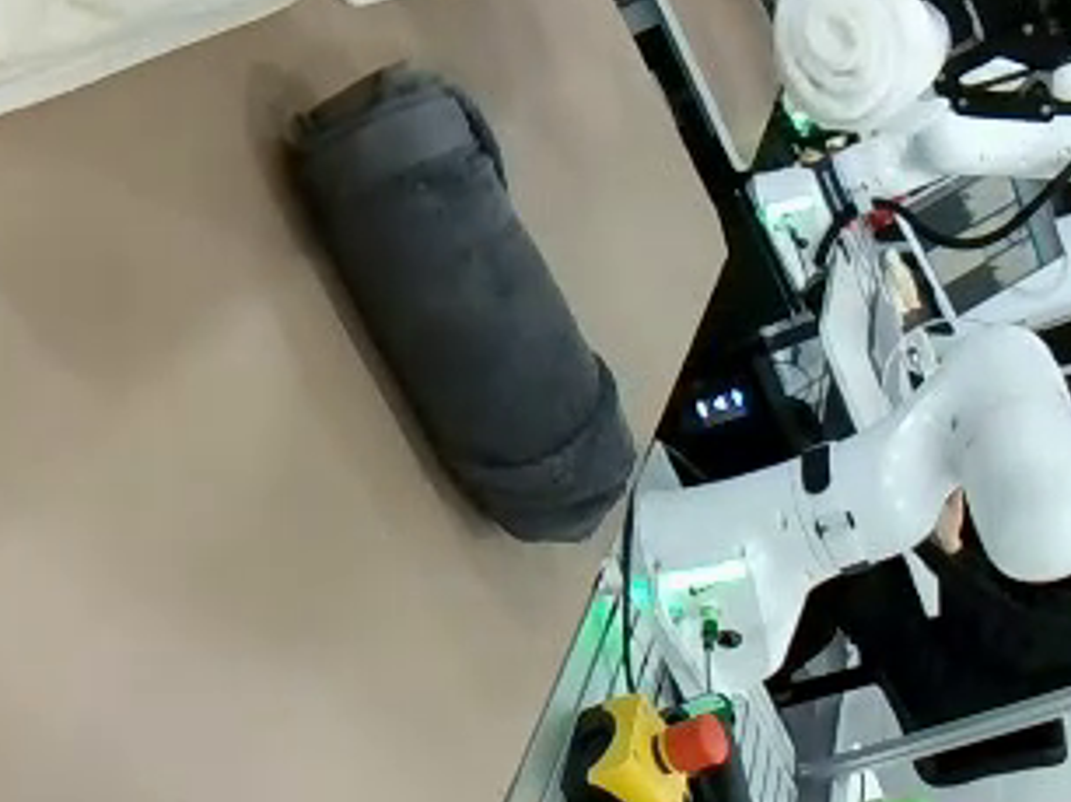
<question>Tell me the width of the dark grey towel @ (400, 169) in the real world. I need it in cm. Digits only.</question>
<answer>7.6</answer>
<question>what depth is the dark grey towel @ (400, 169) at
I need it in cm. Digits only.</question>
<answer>47.4</answer>
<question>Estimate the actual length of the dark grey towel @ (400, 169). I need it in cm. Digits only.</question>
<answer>20.8</answer>
